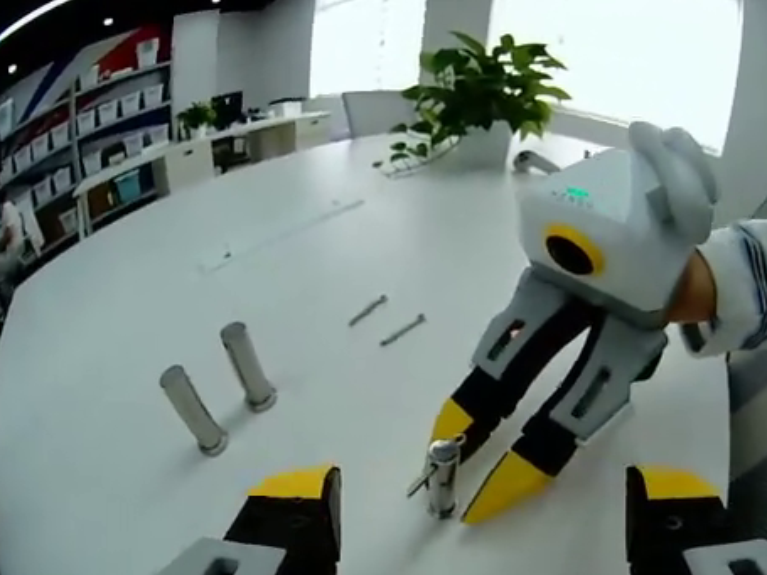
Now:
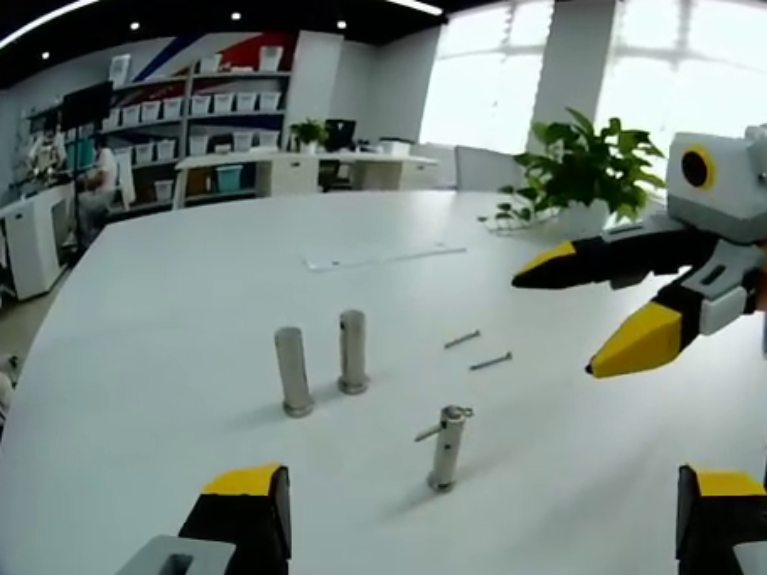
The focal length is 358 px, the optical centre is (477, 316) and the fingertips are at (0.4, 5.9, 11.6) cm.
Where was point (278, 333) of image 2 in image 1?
[164, 375]
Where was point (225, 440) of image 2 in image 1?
[158, 502]
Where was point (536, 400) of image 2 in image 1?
[458, 366]
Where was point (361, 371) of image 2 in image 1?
[264, 383]
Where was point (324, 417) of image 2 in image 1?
[238, 447]
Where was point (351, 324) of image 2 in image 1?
[234, 340]
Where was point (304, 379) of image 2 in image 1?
[206, 414]
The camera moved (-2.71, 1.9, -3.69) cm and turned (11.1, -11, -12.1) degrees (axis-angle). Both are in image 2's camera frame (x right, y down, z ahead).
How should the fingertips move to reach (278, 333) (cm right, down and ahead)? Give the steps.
Same point in image 1: (164, 375)
Lens distortion: too large to triangulate
Estimated depth: about 21.1 cm
Right of the camera: about -13.2 cm
Down from the camera: about 1.1 cm
Offset = (right, down, depth) - fingertips = (-13.2, 1.1, 21.1) - (0.4, 5.9, 11.6) = (-13.6, -4.8, 9.5) cm
Would the fingertips close on that exact spot? no
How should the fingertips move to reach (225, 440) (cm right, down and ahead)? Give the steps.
Same point in image 1: (158, 502)
Lens distortion: too large to triangulate
Estimated depth: about 19.1 cm
Right of the camera: about -17.5 cm
Down from the camera: about 8.6 cm
Offset = (right, down, depth) - fingertips = (-17.5, 8.6, 19.1) - (0.4, 5.9, 11.6) = (-17.9, 2.7, 7.5) cm
Would the fingertips close on that exact spot? no
